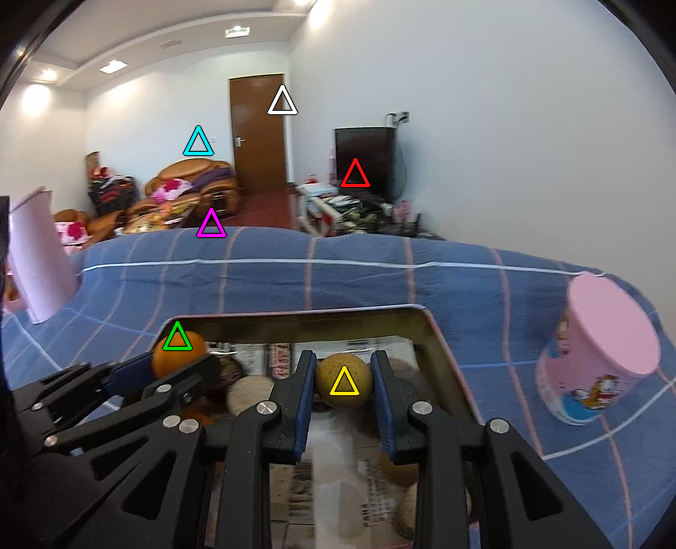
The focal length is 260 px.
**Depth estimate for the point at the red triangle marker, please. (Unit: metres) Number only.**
1.7

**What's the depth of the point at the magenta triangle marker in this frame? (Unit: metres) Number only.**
2.8

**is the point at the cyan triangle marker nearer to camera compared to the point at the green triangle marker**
no

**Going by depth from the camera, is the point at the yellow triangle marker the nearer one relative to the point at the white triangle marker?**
yes

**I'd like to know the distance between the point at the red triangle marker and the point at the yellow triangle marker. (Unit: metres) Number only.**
1.8

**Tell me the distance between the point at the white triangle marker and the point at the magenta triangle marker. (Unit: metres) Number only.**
2.4

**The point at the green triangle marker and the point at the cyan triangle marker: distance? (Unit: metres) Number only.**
4.3

